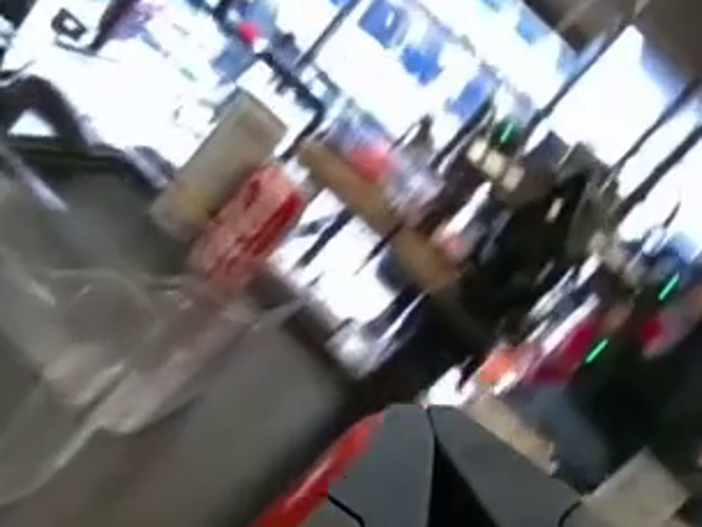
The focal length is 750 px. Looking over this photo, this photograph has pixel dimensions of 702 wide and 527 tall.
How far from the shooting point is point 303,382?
0.67 m

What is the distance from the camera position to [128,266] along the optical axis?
585 mm

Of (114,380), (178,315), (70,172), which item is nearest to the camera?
(114,380)

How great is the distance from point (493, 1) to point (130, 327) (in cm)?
354.6

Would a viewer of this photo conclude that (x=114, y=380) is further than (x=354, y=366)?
No

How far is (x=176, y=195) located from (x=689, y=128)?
11.269 ft

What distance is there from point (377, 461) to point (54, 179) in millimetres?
594

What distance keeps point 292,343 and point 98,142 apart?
26.7cm

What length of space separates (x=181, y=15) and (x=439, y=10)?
4.108ft

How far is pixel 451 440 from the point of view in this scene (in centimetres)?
9.0

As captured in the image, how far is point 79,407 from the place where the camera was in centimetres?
40.7

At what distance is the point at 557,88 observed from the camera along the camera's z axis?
3672mm

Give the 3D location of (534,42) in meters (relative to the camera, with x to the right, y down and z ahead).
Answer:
(0.890, -1.065, 3.687)

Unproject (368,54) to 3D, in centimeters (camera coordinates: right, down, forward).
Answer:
(8.4, -100.8, 369.4)

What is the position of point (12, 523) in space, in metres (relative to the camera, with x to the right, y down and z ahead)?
(-0.144, 0.110, 0.310)

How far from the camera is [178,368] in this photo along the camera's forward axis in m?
0.53

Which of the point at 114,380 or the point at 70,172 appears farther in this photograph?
the point at 70,172

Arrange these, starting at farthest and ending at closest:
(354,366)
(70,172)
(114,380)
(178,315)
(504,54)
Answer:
(504,54)
(354,366)
(70,172)
(178,315)
(114,380)

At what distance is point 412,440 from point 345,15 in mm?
3788

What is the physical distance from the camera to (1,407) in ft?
1.20

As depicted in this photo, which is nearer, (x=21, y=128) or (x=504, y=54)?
(x=21, y=128)

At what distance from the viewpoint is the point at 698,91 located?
360.4cm

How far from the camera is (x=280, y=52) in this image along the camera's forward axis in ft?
12.11
